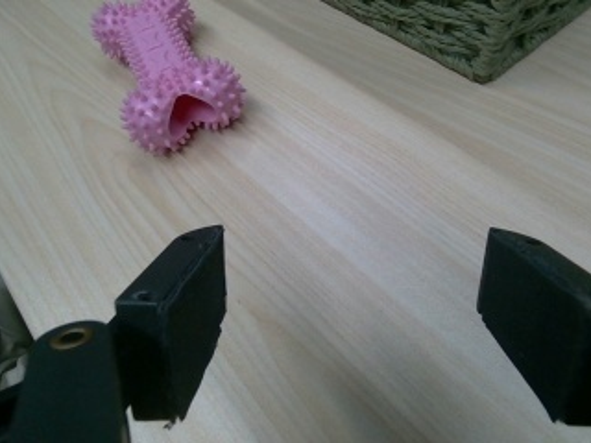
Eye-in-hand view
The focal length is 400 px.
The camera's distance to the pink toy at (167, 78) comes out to 0.188 m.
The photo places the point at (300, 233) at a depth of 0.163 m.
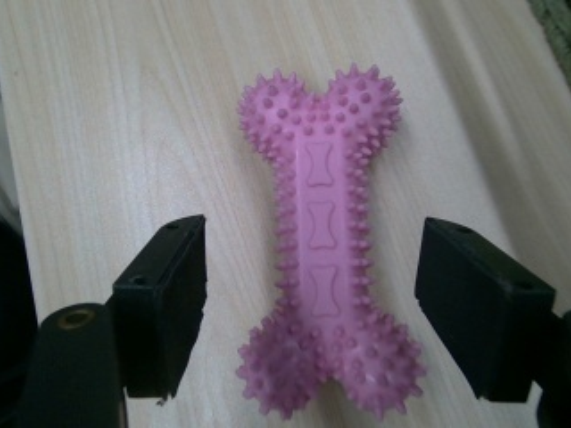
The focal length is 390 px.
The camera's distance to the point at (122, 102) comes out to 0.170 m.
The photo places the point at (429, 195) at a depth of 0.152 m.
